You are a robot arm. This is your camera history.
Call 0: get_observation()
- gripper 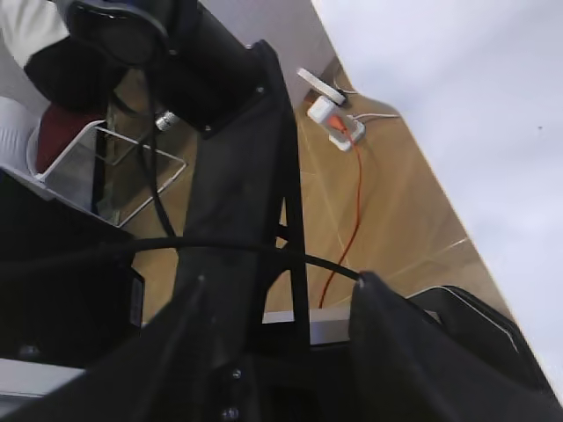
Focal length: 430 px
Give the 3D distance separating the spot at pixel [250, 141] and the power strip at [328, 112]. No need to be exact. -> 90 centimetres
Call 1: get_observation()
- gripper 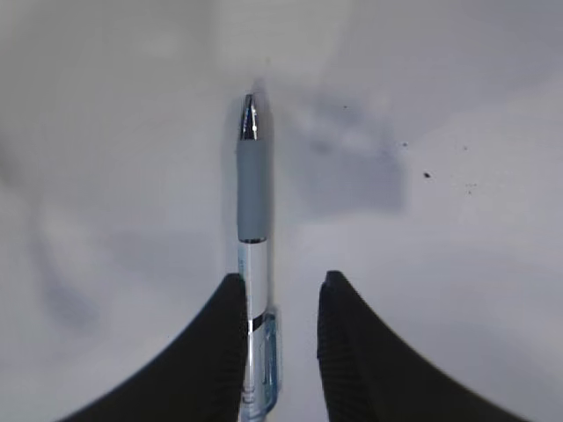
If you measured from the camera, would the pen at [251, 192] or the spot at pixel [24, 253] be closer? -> the pen at [251, 192]
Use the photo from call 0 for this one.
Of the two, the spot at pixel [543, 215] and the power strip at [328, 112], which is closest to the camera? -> the spot at pixel [543, 215]
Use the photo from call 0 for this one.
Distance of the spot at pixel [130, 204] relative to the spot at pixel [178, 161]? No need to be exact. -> 52 centimetres
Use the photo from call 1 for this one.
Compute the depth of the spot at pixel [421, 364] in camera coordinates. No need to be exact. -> 8 centimetres
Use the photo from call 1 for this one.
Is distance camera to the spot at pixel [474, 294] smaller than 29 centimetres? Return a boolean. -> true
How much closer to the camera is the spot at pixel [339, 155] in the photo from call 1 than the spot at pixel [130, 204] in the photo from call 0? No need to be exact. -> 217 centimetres
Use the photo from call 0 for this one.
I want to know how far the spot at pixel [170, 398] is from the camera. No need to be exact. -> 8 centimetres
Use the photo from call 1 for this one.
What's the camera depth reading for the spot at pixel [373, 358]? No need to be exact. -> 8 centimetres
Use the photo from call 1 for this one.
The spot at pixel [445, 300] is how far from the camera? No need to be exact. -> 17 centimetres
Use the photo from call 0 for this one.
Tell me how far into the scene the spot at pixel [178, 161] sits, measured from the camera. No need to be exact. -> 200 centimetres
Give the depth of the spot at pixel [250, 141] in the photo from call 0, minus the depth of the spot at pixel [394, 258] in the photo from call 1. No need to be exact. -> 26 centimetres
